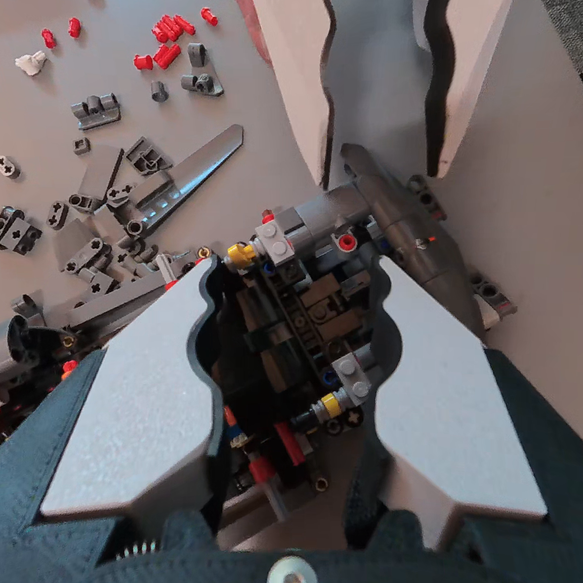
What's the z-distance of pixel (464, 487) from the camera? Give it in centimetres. 6.2 centimetres.
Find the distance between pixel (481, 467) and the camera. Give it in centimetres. 6.6 centimetres.
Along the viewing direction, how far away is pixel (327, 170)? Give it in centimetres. 14.7 centimetres.
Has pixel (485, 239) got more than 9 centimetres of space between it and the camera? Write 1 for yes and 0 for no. 1
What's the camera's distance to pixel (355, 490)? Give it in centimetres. 16.4 centimetres.
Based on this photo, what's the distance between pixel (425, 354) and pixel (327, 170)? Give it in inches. 3.3 inches.
